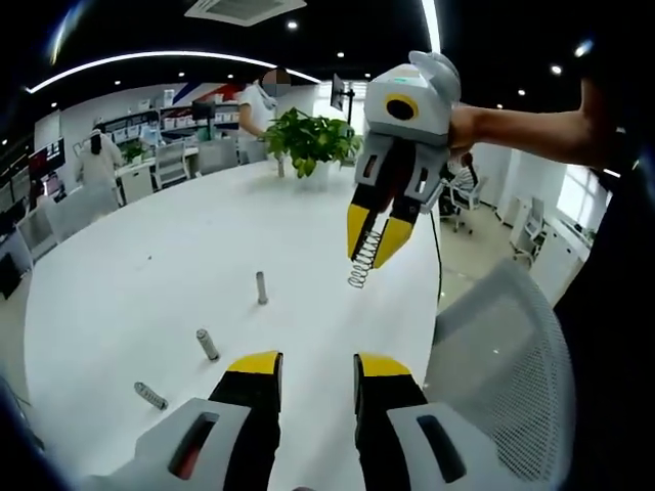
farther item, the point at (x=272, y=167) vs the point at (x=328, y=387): the point at (x=272, y=167)
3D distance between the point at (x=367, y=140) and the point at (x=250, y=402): 219 millimetres
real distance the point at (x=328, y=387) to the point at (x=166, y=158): 3109 millimetres
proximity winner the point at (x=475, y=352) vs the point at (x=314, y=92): the point at (x=475, y=352)
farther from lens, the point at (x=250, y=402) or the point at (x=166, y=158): the point at (x=166, y=158)
